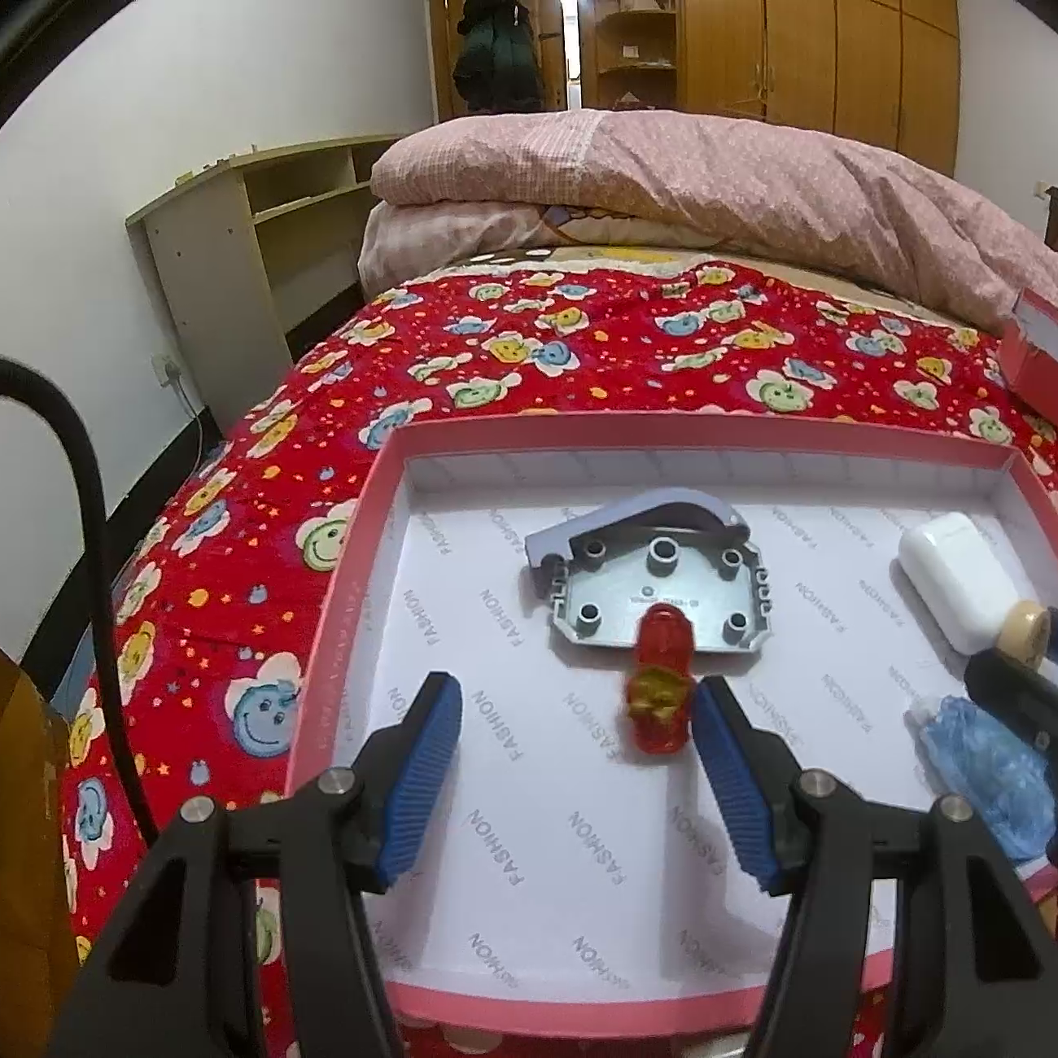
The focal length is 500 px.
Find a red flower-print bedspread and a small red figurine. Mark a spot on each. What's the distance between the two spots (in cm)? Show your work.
Red flower-print bedspread: at (220, 608), depth ≈ 15.8 cm
Small red figurine: at (658, 688), depth ≈ 12.4 cm
Gap in the image plane ≈ 15.9 cm
Depth gap = 15.8 - 12.4 = 3.4 cm
Straight-line distance = sqrt(gap in the image plane^2 + depth gap^2) = sqrt(15.9^2 + 3.4^2) = 16.3 cm
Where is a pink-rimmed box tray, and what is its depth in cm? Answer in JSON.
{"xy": [577, 894], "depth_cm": 10.7}
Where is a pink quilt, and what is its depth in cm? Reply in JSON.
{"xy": [817, 200], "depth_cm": 45.9}
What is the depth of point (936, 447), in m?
0.167
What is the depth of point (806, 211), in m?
0.466
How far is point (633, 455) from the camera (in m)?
0.176
